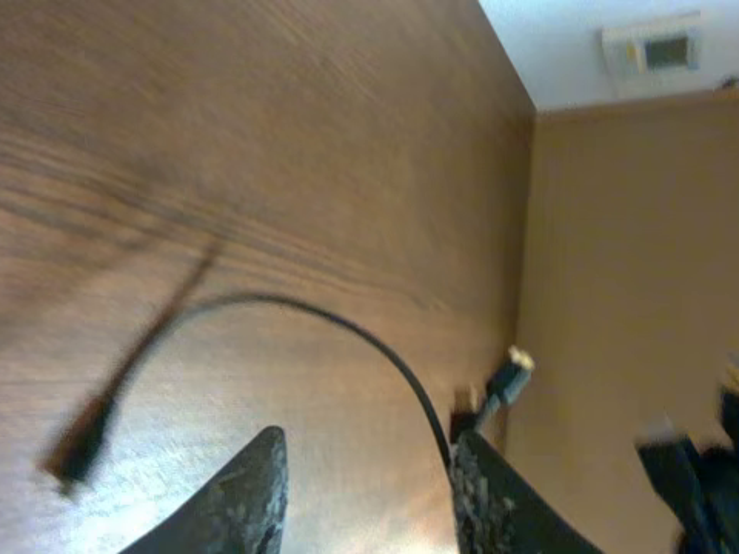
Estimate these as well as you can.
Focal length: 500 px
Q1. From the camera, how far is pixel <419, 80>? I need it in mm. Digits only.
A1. 533

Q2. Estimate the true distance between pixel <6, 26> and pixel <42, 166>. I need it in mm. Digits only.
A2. 58

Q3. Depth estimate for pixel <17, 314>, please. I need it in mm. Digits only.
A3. 221

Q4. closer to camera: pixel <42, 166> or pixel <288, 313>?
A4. pixel <42, 166>

